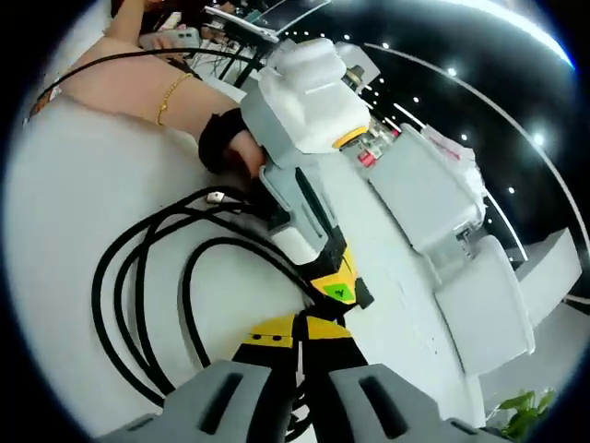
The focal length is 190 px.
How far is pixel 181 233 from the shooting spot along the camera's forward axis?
0.10 meters

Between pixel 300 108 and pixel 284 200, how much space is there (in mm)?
53

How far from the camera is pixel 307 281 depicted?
0.461ft

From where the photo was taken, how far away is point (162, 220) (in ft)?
0.33

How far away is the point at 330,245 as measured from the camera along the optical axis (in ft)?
0.45

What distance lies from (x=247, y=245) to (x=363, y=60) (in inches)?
194.79

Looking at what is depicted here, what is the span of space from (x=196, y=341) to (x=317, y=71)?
0.15 meters

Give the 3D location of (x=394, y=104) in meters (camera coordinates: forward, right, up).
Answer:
(4.138, 2.362, 3.124)

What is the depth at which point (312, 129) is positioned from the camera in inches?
3.67

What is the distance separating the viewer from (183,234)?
10.7cm

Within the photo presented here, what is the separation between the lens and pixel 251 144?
4.33 inches

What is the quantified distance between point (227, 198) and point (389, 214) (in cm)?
56.1

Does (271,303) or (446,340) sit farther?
(446,340)

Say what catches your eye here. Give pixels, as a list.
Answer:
- black cable [137,277]
- gold bracelet [164,106]
- white table [55,204]

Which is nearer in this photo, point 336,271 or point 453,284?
point 336,271

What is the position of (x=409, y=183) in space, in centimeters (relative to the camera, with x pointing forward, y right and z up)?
(55.8, 33.6, 12.5)

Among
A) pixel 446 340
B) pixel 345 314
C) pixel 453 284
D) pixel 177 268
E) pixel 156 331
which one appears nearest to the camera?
pixel 156 331

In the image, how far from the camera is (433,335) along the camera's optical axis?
10.86 inches
